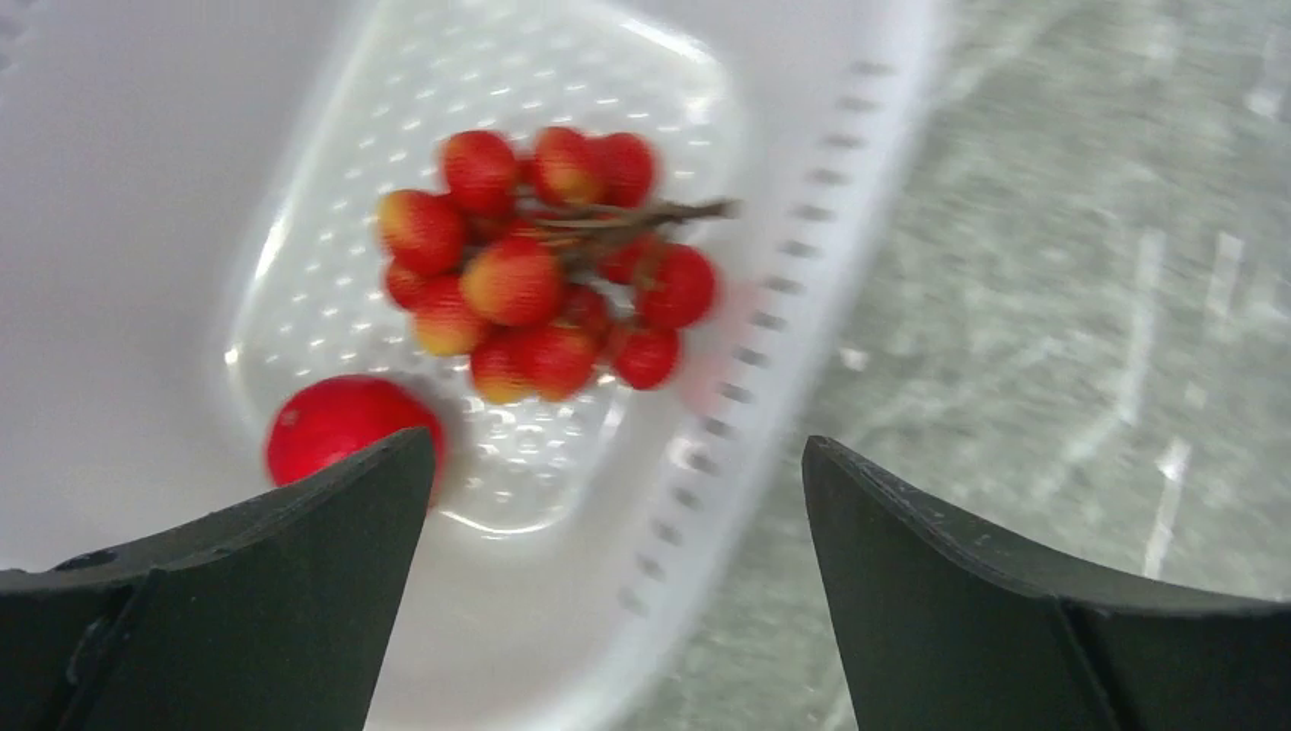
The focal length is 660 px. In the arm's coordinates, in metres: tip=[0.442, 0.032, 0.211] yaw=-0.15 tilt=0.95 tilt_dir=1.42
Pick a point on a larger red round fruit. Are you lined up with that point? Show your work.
Larger red round fruit: pixel (352, 410)
Spot straight below the gripper: (628, 426)
Offset right in the picture: about -0.115 m
Offset up in the picture: about 0.007 m
Picture right, in the arm's axes = (cos(yaw), sin(yaw)) = (cos(-0.15), sin(-0.15)) = (0.989, -0.149)
Picture up, in the arm's axes = (-sin(yaw), cos(yaw)) = (0.149, 0.989)
Move = offset right * picture right + offset up * picture up = -0.115 * (0.989, -0.149) + 0.007 * (0.149, 0.989) = (-0.113, 0.024) m
New position = tip + move = (0.442, 0.032) + (-0.113, 0.024) = (0.329, 0.056) m
Length of the move = sqrt((-0.113)^2 + 0.024^2) = 0.116 m
Lined up (within 0.02 m)? 0.116 >= 0.02, so no
